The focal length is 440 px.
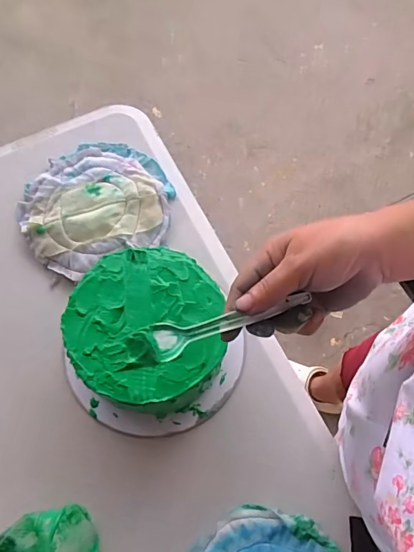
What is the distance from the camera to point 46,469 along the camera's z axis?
447 mm

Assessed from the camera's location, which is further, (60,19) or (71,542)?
(60,19)

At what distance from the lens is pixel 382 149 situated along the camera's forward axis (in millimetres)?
1475

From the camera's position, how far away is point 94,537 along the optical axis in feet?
1.328

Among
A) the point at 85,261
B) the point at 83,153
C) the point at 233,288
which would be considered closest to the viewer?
the point at 233,288

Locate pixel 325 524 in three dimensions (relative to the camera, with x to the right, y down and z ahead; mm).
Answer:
(118, 249, 408)

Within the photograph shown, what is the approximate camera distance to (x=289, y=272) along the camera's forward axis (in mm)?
294

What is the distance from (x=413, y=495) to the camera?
236 mm

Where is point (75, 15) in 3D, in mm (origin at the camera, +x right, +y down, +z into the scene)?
(-469, -918, 1707)

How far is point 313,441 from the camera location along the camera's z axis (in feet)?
1.443

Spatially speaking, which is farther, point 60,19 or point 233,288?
point 60,19

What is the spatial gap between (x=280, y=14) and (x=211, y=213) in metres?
0.846

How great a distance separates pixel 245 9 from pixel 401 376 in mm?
1697

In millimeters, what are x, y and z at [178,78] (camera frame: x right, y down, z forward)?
(-100, -687, 1657)

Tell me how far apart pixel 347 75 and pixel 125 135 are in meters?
1.260

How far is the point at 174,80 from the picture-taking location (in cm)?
166.0

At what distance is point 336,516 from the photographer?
0.410 m

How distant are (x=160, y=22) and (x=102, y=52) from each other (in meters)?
0.242

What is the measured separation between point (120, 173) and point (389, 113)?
1.274m

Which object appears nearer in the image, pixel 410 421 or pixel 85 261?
pixel 410 421

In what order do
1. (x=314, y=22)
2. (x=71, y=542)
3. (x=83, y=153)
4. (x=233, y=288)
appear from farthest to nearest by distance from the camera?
1. (x=314, y=22)
2. (x=83, y=153)
3. (x=71, y=542)
4. (x=233, y=288)

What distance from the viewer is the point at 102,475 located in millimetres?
437

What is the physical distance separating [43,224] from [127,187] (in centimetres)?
10.6
